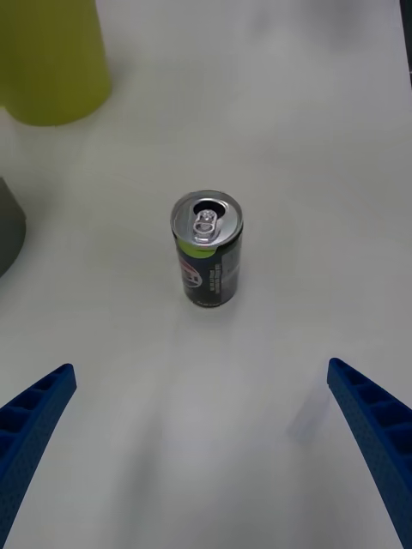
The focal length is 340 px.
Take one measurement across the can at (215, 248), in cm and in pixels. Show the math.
Physical size ~ 4.7 cm
Endpoints: (177, 248), (239, 248)
Apparent size = 239 - 177 = 62 px
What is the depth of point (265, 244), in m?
0.35
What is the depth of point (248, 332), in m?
0.31
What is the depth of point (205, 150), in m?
0.43
